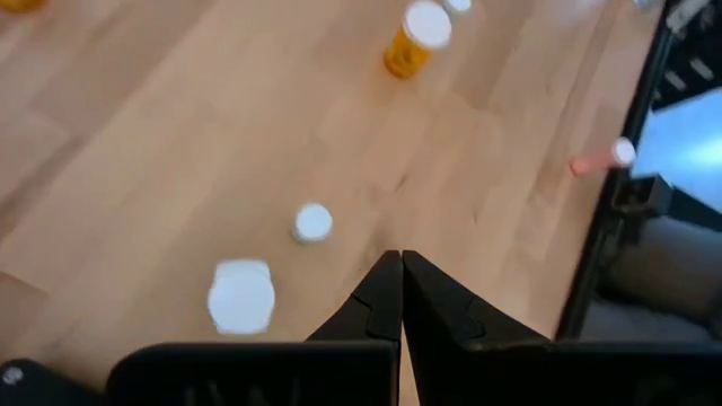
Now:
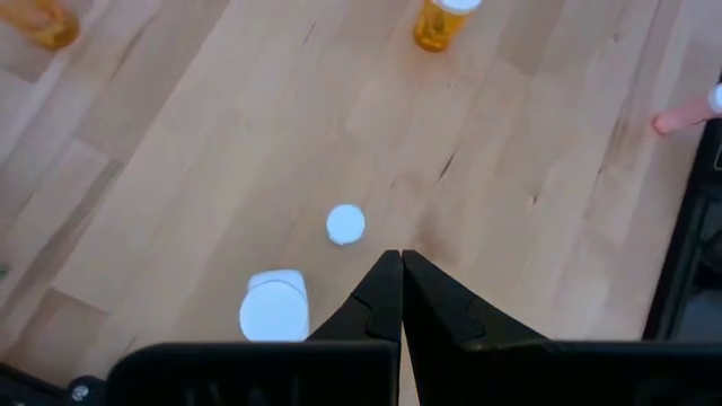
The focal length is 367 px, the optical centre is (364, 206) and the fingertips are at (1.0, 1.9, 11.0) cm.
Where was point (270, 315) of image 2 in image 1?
[239, 304]
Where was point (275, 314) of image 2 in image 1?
[245, 303]
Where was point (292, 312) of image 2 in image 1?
[264, 300]
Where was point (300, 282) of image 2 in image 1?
[267, 275]
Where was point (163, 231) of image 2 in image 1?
[122, 215]
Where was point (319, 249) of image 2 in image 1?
[284, 246]
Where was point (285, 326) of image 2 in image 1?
[254, 315]
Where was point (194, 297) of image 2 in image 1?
[152, 284]
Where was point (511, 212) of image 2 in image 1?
[455, 227]
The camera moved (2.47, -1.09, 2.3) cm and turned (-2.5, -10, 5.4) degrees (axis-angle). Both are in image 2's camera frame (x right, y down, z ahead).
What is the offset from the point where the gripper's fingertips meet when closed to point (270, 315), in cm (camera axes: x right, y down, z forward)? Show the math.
Same point in image 1: (239, 304)
Lens distortion: small
Corrected for the turn = (239, 304) rotated by (2.5, 10, -5.4) degrees = (316, 291)
Disparity in x = 316 - 270 = 46 px
Pixels from centre = 316 - 364 = -48 px
Depth = (focal length * move right - pixels from centre * move ahead) / disparity = (367 * 2.47 - (-48) * 2.3) / 46 = (906.49 - (-110.4)) / 46 = 1016.89 / 46 = 22.1 cm
Right of the camera = (x - centre x) * depth / focal length = (270 - 364) * 22.1 / 367 = -5.7 cm
Down from the camera = (y - centre y) * depth / focal length = (315 - 206) * 22.1 / 367 = 6.6 cm
From the fingertips = (right, down, depth) - fingertips = (-5.7, 6.6, 22.1) - (1.0, 1.9, 11.0) = (-6.7, 4.7, 11.1) cm
Would the fingertips close on that exact spot? no
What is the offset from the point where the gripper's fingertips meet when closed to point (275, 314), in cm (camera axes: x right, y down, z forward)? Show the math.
Same point in image 1: (245, 303)
Lens distortion: small
Corrected for the turn = (245, 303) rotated by (2.5, 10, -5.4) degrees = (322, 290)
Disparity in x = 322 - 275 = 47 px
Pixels from centre = 322 - 364 = -42 px
Depth = (focal length * move right - pixels from centre * move ahead) / disparity = (367 * 2.47 - (-42) * 2.3) / 47 = (906.49 - (-96.6)) / 47 = 1003.09 / 47 = 21.3 cm
Right of the camera = (x - centre x) * depth / focal length = (275 - 364) * 21.3 / 367 = -5.2 cm
Down from the camera = (y - centre y) * depth / focal length = (314 - 206) * 21.3 / 367 = 6.3 cm
From the fingertips = (right, down, depth) - fingertips = (-5.2, 6.3, 21.3) - (1.0, 1.9, 11.0) = (-6.2, 4.4, 10.3) cm
Would the fingertips close on that exact spot? no
